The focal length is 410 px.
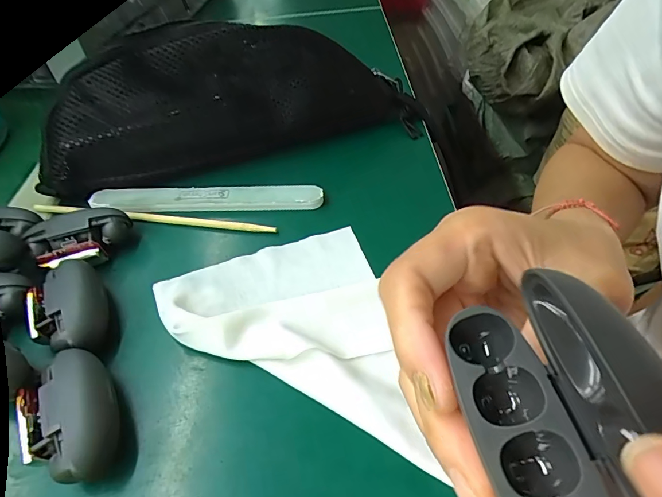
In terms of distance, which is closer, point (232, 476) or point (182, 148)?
point (232, 476)

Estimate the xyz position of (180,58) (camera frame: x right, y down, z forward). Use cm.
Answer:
(-11.2, -14.2, 30.9)

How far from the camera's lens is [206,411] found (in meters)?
0.205

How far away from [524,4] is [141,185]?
127.5 centimetres

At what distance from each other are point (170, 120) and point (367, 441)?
10.10 inches

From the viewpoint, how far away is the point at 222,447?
0.637 ft

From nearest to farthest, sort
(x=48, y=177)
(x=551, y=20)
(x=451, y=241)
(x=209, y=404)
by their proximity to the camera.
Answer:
(x=451, y=241), (x=209, y=404), (x=48, y=177), (x=551, y=20)

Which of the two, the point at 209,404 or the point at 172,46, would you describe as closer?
the point at 209,404

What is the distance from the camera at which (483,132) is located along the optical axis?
1229 millimetres

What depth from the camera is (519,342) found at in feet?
0.366

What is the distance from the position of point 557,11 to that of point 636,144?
115.3 centimetres

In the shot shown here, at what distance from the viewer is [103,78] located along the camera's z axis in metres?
0.296

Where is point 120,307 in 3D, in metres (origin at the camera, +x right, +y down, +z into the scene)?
(-0.129, 0.036, 0.253)

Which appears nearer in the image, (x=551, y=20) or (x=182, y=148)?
(x=182, y=148)

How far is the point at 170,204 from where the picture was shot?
0.304m

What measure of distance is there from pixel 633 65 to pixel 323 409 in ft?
0.862

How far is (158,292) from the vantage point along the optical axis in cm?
25.4

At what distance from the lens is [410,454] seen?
182 millimetres

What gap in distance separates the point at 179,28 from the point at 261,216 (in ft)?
0.502

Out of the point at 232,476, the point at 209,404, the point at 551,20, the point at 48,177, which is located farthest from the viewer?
the point at 551,20

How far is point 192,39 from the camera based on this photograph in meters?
0.308

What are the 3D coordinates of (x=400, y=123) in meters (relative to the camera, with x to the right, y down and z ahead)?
(0.061, -0.109, 0.360)

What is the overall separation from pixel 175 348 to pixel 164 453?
55 millimetres
